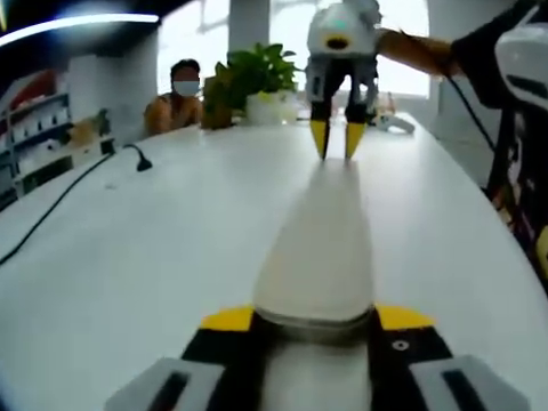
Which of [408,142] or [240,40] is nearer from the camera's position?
[408,142]

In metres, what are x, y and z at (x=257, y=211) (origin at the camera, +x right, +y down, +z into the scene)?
(-0.017, 0.006, 0.243)

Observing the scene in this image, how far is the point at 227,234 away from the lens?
20.8 cm

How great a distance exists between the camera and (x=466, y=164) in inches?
71.21

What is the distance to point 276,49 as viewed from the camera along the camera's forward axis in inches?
34.09

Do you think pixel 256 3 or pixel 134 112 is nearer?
pixel 256 3

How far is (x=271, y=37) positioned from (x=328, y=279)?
10.120ft

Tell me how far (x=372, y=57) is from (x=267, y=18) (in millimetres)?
2974

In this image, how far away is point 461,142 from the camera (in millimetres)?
1757

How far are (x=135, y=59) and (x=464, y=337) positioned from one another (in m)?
5.485

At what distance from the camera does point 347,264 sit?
127mm

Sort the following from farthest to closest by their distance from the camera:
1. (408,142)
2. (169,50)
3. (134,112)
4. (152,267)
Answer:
1. (134,112)
2. (169,50)
3. (408,142)
4. (152,267)

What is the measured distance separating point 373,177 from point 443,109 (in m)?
2.216

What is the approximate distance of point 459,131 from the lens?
173.0 centimetres

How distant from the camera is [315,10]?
6.669 feet

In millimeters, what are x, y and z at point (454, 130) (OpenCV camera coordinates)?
(1726, -746, 1752)

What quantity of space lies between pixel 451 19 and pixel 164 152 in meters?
2.823

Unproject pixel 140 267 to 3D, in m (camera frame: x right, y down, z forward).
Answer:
(-0.112, 0.050, 0.171)

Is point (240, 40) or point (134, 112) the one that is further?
point (134, 112)

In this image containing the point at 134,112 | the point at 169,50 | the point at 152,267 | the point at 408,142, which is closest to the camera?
the point at 152,267

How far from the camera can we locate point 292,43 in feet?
7.645

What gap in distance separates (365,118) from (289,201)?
0.142 m

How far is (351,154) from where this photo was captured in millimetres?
266
